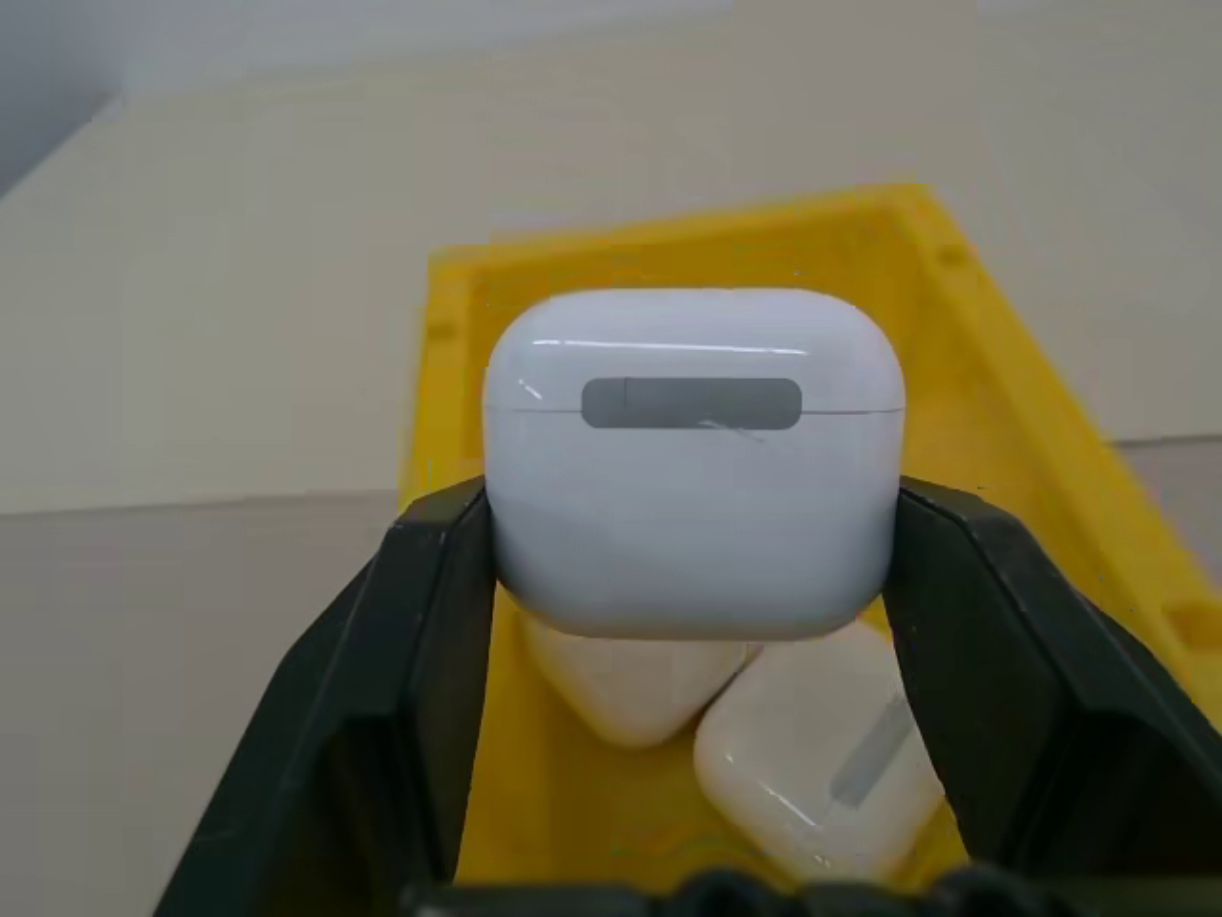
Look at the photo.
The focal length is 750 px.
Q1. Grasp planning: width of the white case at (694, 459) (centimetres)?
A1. Around 4.8 centimetres across.

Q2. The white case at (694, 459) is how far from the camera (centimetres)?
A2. The depth is 8.5 centimetres.

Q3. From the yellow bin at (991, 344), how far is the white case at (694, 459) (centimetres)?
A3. I get 8.1 centimetres.

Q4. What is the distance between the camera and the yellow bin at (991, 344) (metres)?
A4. 0.135 metres from the camera.

